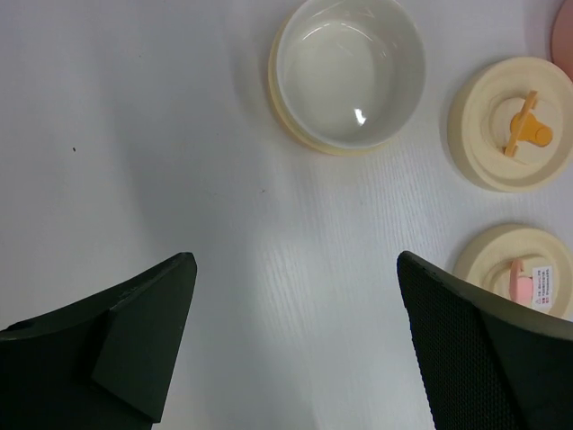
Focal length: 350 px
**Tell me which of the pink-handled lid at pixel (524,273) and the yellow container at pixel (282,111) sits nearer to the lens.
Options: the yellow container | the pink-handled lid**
the yellow container

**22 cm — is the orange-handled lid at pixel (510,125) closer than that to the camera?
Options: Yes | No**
No

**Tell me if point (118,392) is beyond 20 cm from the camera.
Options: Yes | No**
No

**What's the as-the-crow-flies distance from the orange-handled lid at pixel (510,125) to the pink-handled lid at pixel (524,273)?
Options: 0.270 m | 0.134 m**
0.134 m

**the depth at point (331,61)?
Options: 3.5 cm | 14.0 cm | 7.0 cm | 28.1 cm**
28.1 cm

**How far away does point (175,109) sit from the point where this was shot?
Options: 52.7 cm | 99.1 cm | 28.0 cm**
28.0 cm

